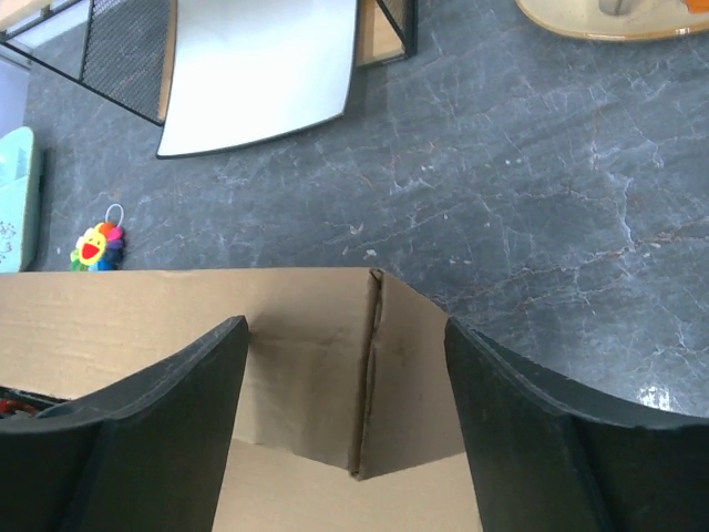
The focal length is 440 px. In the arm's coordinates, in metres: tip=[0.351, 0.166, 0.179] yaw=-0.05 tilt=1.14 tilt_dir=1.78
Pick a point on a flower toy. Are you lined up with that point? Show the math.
Flower toy: pixel (100, 248)
Where the gripper would land if lowered vertically: (346, 327)
Error right in the picture ≈ -0.395 m
Error up in the picture ≈ 0.109 m
Picture right, in the arm's axes = (cos(yaw), sin(yaw)) = (cos(-0.05), sin(-0.05)) = (0.999, -0.050)
Picture up, in the arm's axes = (-sin(yaw), cos(yaw)) = (0.050, 0.999)
Move = error right · picture right + error up · picture up = -0.395 · (0.999, -0.050) + 0.109 · (0.050, 0.999) = (-0.389, 0.129) m
New position = tip + move = (0.351, 0.166) + (-0.389, 0.129) = (-0.038, 0.295) m
Length of the move = √((-0.389)² + 0.129²) = 0.410 m
Lined up (within 0.02 m)? 0.410 ≥ 0.02, so no
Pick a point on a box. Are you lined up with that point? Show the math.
Box: pixel (346, 390)
Where the gripper would land if lowered vertically: (346, 327)
Error right in the picture ≈ 0.006 m
Error up in the picture ≈ -0.021 m
Picture right, in the arm's axes = (cos(yaw), sin(yaw)) = (cos(-0.05), sin(-0.05)) = (0.999, -0.050)
Picture up, in the arm's axes = (-sin(yaw), cos(yaw)) = (0.050, 0.999)
Move = error right · picture right + error up · picture up = 0.006 · (0.999, -0.050) + (-0.021) · (0.050, 0.999) = (0.005, -0.021) m
New position = tip + move = (0.351, 0.166) + (0.005, -0.021) = (0.356, 0.145) m
Length of the move = √(0.005² + (-0.021)²) = 0.022 m
Lined up (within 0.02 m)? 0.022 ≥ 0.02, so no
